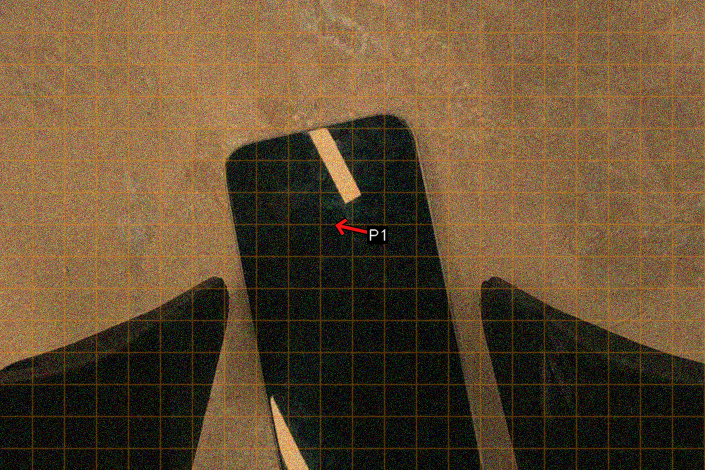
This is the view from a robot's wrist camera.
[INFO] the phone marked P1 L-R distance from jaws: 6 millimeters left
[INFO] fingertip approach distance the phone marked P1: 18 millimeters
